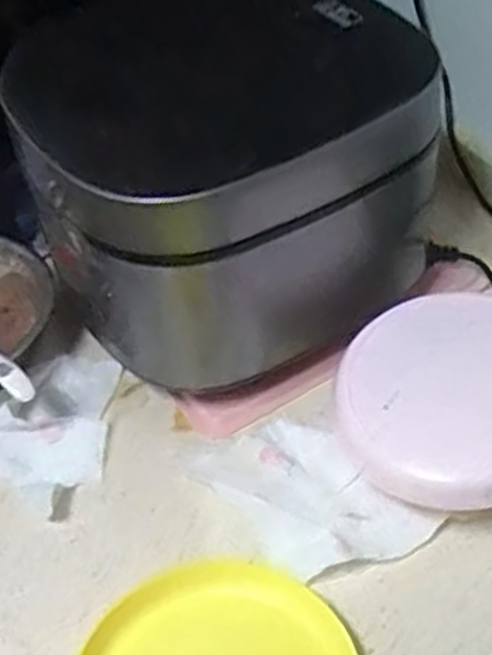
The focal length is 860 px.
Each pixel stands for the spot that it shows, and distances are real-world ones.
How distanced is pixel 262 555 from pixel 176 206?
242 mm

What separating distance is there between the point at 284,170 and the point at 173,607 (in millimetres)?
292

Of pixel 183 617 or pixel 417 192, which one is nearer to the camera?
pixel 183 617

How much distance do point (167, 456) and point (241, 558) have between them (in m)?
0.13

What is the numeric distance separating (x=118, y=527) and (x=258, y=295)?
0.645 feet

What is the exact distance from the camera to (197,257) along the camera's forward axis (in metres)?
0.56

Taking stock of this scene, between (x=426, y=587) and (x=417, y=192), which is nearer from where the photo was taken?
(x=426, y=587)

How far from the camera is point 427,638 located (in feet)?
1.77

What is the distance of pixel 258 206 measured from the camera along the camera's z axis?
566mm

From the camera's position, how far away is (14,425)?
2.243 feet

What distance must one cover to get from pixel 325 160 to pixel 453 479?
8.82 inches

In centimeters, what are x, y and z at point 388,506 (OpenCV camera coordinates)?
(10.1, 12.8, 59.9)

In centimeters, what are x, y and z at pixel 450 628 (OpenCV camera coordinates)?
(13.4, 19.8, 54.1)

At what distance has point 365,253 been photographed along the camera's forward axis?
0.66 meters

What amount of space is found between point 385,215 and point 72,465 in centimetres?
29.9

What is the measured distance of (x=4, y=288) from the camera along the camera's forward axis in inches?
30.83

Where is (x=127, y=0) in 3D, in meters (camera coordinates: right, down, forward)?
(-0.100, -0.280, 0.781)

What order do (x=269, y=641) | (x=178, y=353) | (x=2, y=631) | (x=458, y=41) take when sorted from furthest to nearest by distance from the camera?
(x=458, y=41), (x=178, y=353), (x=2, y=631), (x=269, y=641)

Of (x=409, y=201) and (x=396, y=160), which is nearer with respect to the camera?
(x=396, y=160)

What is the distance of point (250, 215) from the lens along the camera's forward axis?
0.57 m

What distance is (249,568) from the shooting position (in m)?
0.56

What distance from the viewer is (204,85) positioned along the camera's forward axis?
85.0 centimetres

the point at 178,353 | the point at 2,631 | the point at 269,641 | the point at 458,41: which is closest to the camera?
the point at 269,641
